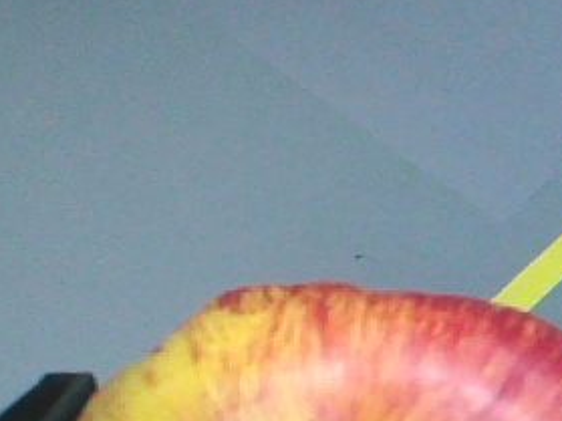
Seen from the camera, which is farther off, the spot at pixel (516, 393) or the spot at pixel (297, 262)?
1) the spot at pixel (516, 393)
2) the spot at pixel (297, 262)
Answer:
2
Which is the more faraway one, the spot at pixel (268, 49) or the spot at pixel (113, 248)?
1) the spot at pixel (113, 248)
2) the spot at pixel (268, 49)
Answer:
2
Estimate depth: the spot at pixel (150, 119).
1) 1.3 meters
2) 2.6 meters
3) 3.8 meters
4) 1.8 meters
Answer:
4
